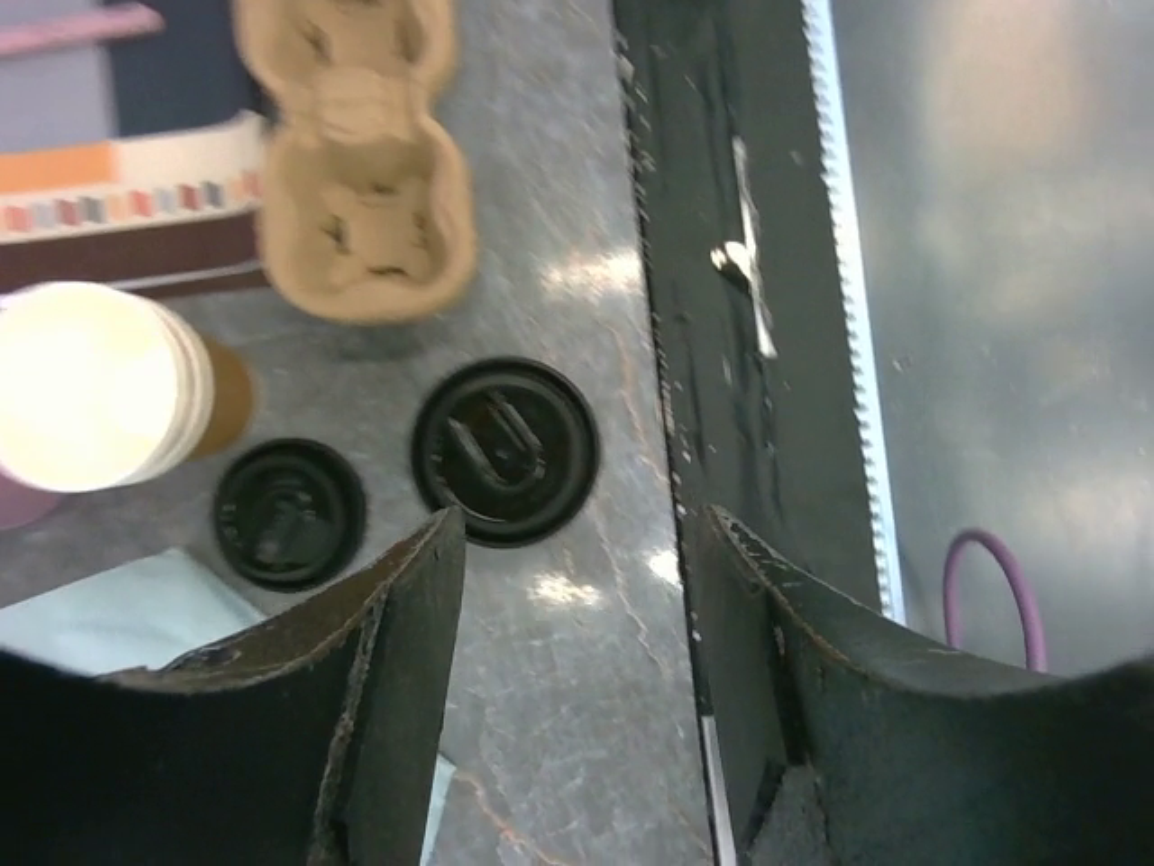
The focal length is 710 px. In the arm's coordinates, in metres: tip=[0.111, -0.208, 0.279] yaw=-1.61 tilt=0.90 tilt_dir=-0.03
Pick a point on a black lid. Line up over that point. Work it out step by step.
Black lid: at (507, 450)
Going straight down, the gripper lands at: (590, 486)
Error right in the picture: about -0.037 m
Error up in the picture: about 0.017 m
Picture right, in the arm's axes = (cos(yaw), sin(yaw)) = (cos(-1.61), sin(-1.61)) = (-0.039, -0.999)
Picture up, in the arm's axes = (-sin(yaw), cos(yaw)) = (0.999, -0.039)
Move = error right * picture right + error up * picture up = -0.037 * (-0.039, -0.999) + 0.017 * (0.999, -0.039) = (0.018, 0.036) m
Goal = tip + move = (0.111, -0.208) + (0.018, 0.036) = (0.129, -0.172) m
Distance to move = sqrt(0.018^2 + 0.036^2) = 0.040 m
Lined up before the move (within 0.02 m)? 0.040 >= 0.02, so no
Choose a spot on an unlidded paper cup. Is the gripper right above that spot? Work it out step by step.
Unlidded paper cup: at (114, 392)
Going straight down, the gripper lands at: (590, 486)
Error right in the picture: about -0.201 m
Error up in the picture: about 0.041 m
Picture right, in the arm's axes = (cos(yaw), sin(yaw)) = (cos(-1.61), sin(-1.61)) = (-0.039, -0.999)
Picture up, in the arm's axes = (-sin(yaw), cos(yaw)) = (0.999, -0.039)
Move = error right * picture right + error up * picture up = -0.201 * (-0.039, -0.999) + 0.041 * (0.999, -0.039) = (0.049, 0.199) m
Goal = tip + move = (0.111, -0.208) + (0.049, 0.199) = (0.160, -0.009) m
Distance to move = sqrt(0.049^2 + 0.199^2) = 0.205 m
Lined up (within 0.02 m)? 0.205 >= 0.02, so no
